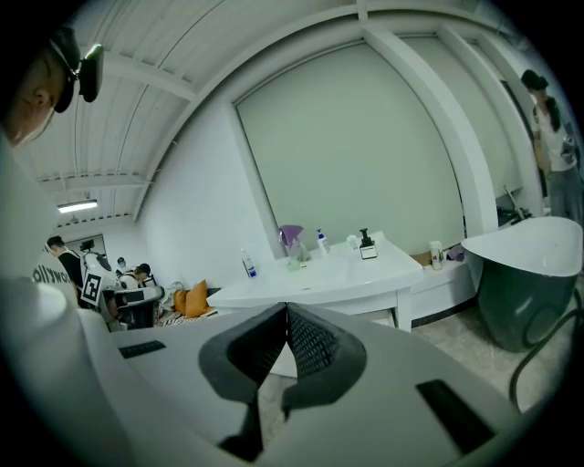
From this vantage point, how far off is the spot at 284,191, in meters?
1.111
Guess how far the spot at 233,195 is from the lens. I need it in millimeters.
1104
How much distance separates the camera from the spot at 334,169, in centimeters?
93.1
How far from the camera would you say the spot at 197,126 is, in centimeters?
116.0
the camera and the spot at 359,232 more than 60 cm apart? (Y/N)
Y
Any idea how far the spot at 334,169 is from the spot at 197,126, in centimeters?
159.7
